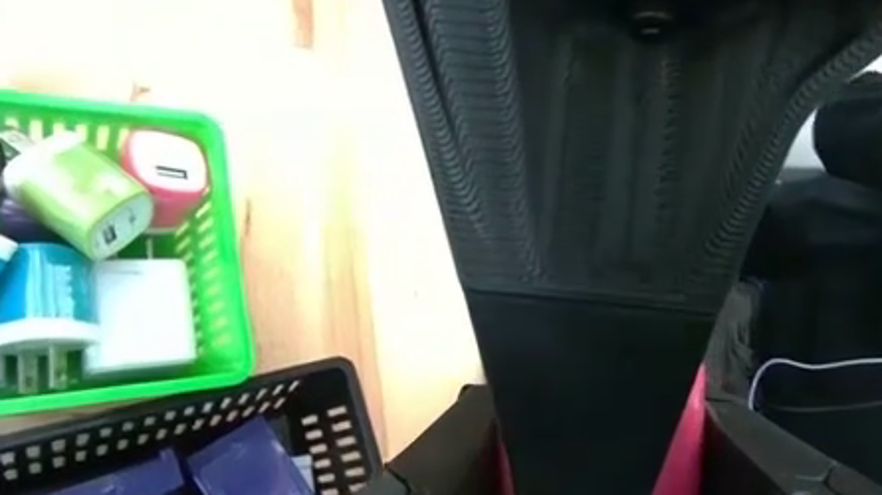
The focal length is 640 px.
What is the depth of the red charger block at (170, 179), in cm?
24.4
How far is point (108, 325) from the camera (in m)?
0.244
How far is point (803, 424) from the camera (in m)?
0.796
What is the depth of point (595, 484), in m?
0.076
